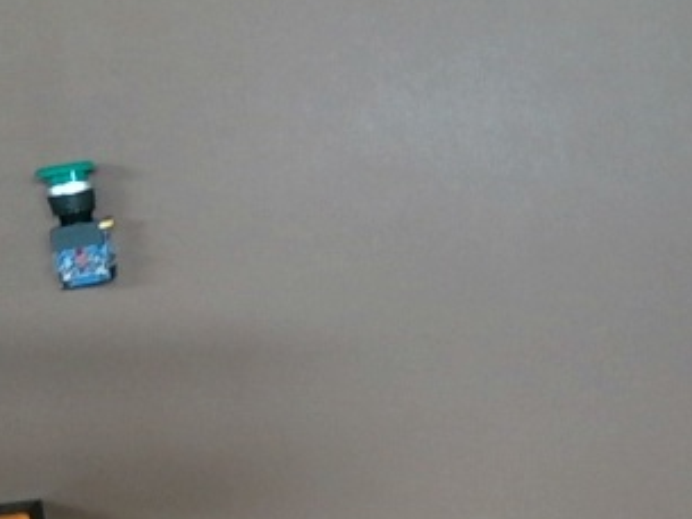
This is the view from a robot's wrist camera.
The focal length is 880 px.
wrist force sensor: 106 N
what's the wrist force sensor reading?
The wrist force sensor reads 106 N.
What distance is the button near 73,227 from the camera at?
In camera coordinates, the button near 73,227 has a depth of 56.1 cm.
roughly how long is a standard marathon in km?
A marathon is about 42.2 km long.
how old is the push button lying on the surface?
Can't tell its age from a photo.
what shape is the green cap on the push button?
It's a wide, flattened mushroom-like cap.
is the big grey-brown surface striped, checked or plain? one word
Plain
